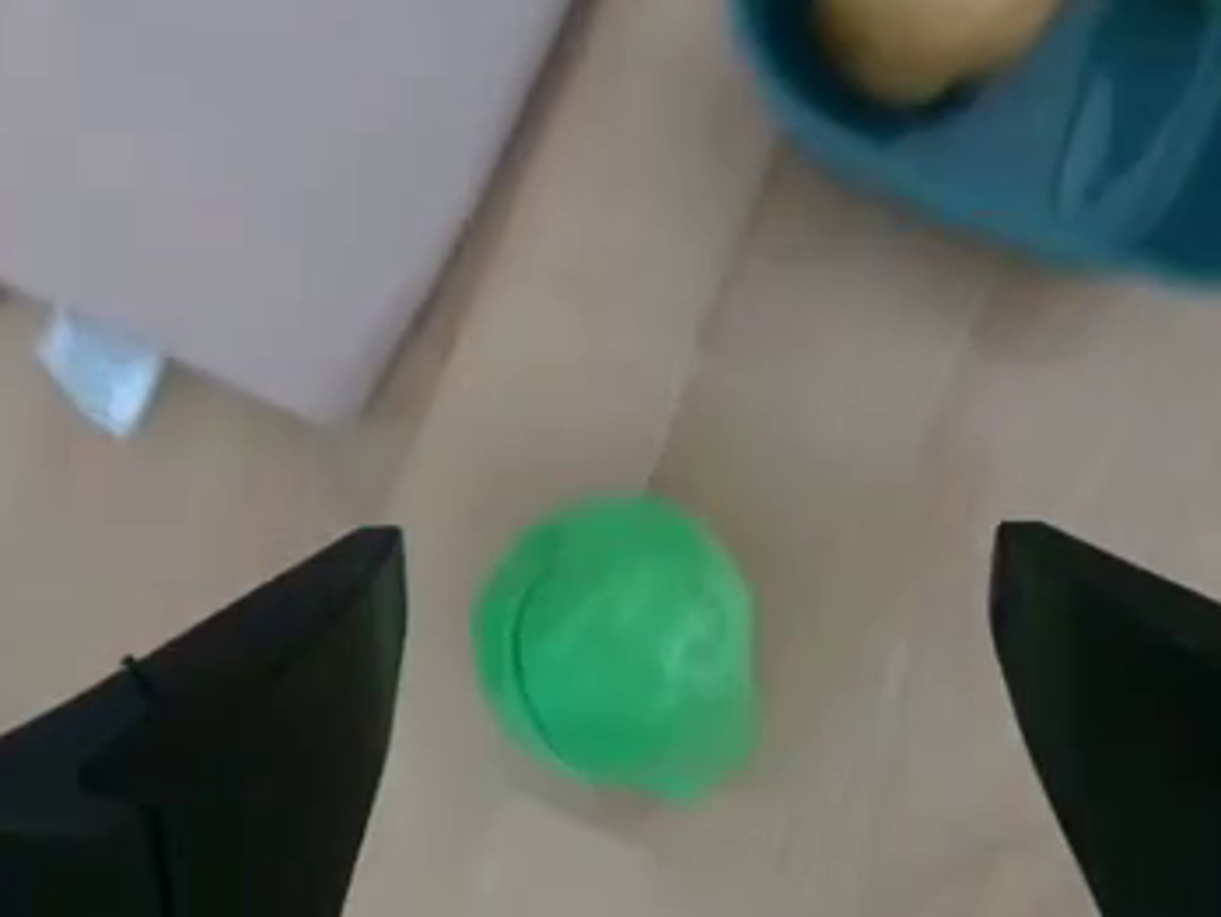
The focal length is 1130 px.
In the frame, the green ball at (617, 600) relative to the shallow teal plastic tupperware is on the left.
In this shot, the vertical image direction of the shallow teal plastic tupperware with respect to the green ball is up.
